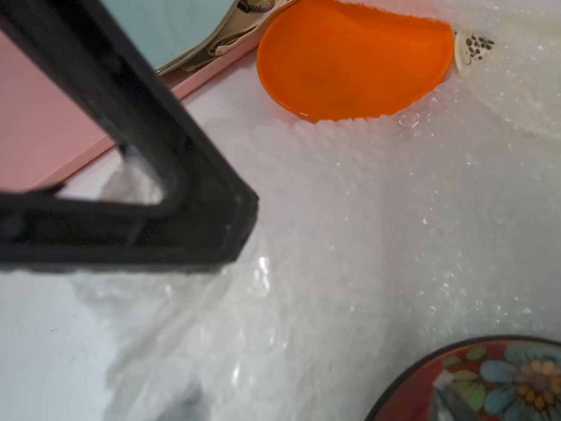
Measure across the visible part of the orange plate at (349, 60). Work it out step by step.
Real span ≈ 14.7 cm
Edge pixels: (261, 42), (435, 86)
Span in pixels = √((435 − 261)² + (86 − 42)²) = 179 px
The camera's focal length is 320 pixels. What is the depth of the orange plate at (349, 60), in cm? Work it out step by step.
Depth = focal length × real span / span in pixels = 320 × 14.7 / 179 = 26.3 cm
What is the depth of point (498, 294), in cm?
16.9
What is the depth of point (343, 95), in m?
0.24
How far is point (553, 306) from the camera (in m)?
0.16
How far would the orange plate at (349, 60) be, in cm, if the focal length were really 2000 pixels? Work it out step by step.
Depth = focal length × real span / span in pixels = 2000 × 14.7 / 179 = 164.2 cm
